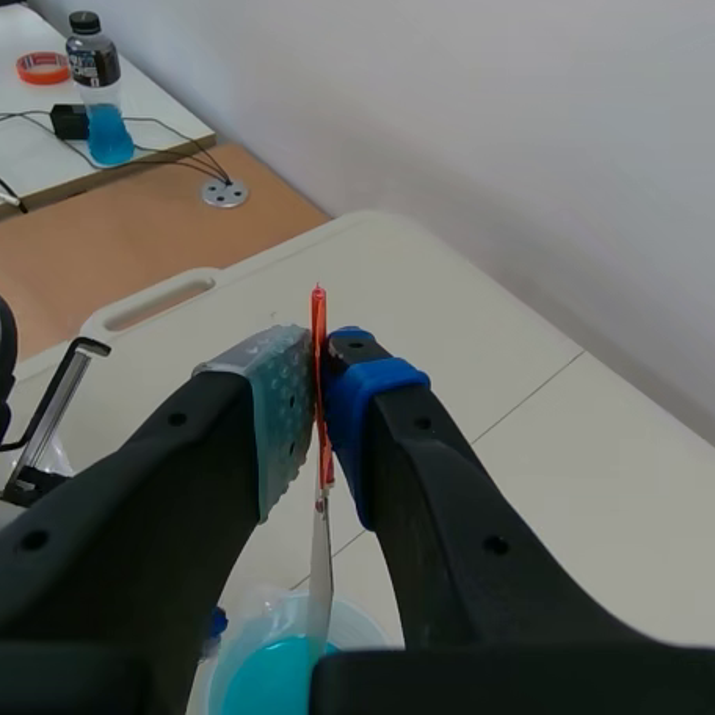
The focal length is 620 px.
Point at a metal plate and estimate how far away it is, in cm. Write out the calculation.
Location: (217, 193)
Endpoints: (203, 193), (248, 193)
Size in pixels = 248 - 203 = 45 px
Actual size ≈ 7.2 cm
Distance from the camera = focal length * actual size / size in pixels = 620 * 7.2 / 45 = 99.2 cm
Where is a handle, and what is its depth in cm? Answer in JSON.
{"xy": [182, 287], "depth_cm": 56.0}
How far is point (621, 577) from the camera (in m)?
0.427
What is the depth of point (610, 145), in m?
0.594
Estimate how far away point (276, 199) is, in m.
1.000
